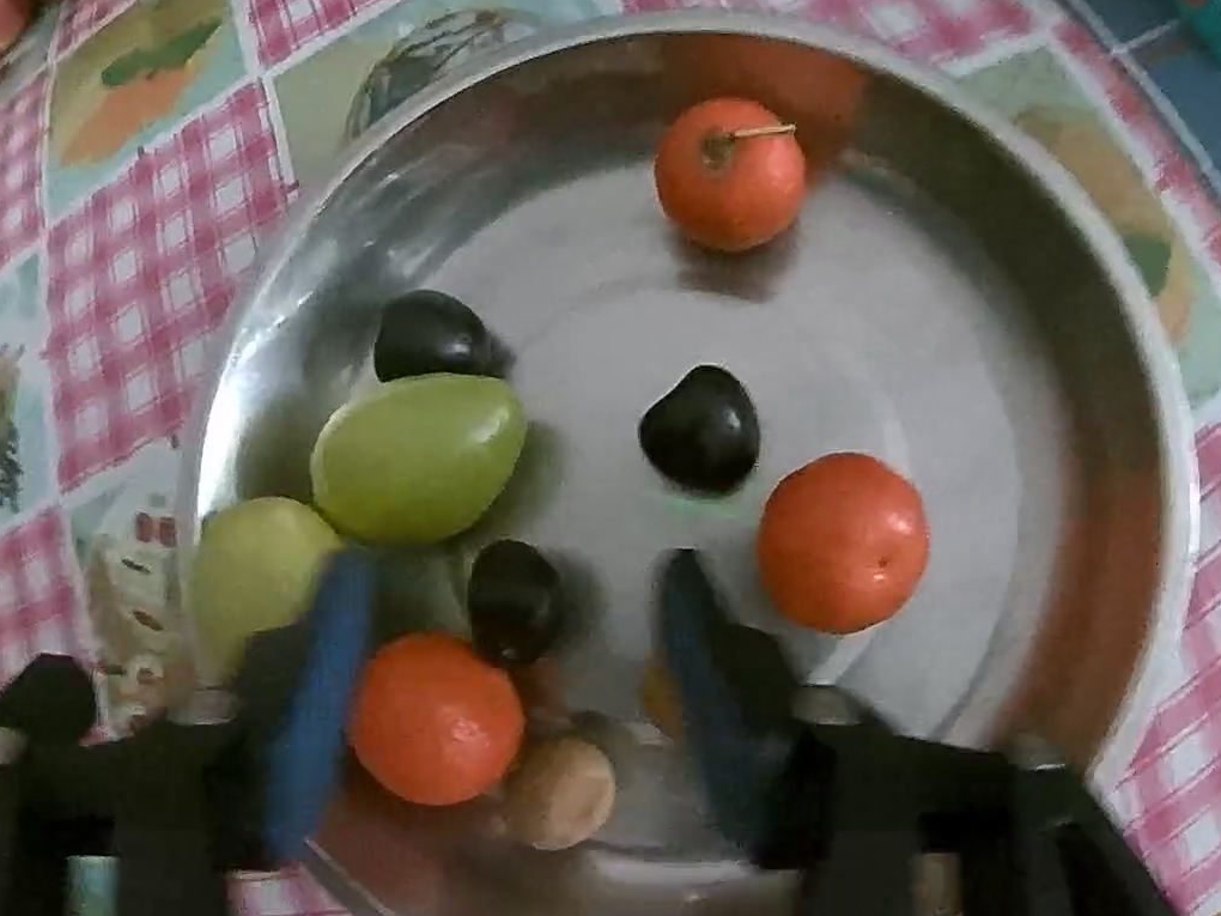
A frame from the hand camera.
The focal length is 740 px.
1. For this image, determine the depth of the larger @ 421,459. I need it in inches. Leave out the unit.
5.9
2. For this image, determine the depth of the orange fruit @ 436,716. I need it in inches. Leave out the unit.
5.3
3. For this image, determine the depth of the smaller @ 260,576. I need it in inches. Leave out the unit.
5.5
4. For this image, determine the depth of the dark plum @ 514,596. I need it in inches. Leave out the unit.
5.7
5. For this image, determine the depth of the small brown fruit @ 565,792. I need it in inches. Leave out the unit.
5.3
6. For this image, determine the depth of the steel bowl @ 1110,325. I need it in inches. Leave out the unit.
4.6
